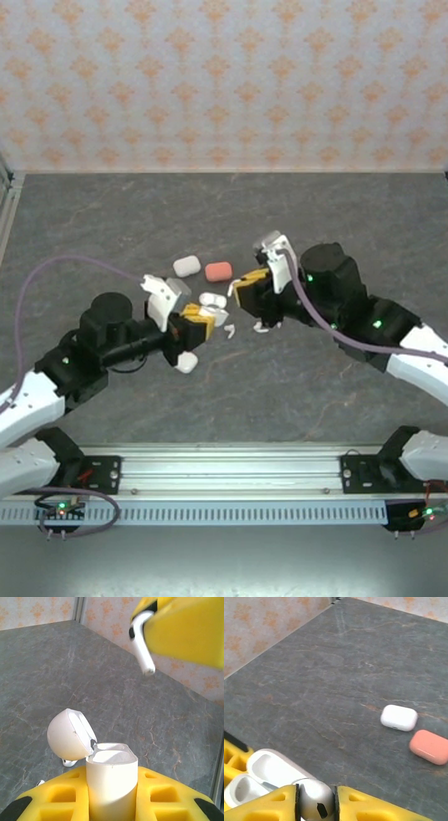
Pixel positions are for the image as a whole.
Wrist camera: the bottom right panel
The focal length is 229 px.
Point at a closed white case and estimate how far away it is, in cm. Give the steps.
Location: (399, 718)
Edges: (382, 713), (416, 722)
Size in the image = √((416 - 382)² + (722 - 713)²) = 35 px
Real size ≈ 5.9 cm
Distance from the camera = focal length × real size / size in the image = 229 × 5.9 / 35 = 38.6 cm
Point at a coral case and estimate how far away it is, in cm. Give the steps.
Location: (430, 747)
Edges: (425, 759), (438, 734)
Size in the image = √((438 - 425)² + (759 - 734)²) = 28 px
Real size ≈ 4.4 cm
Distance from the camera = focal length × real size / size in the image = 229 × 4.4 / 28 = 36.0 cm
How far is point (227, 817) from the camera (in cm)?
6.5
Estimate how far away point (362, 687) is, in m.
0.487
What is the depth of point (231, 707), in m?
0.551
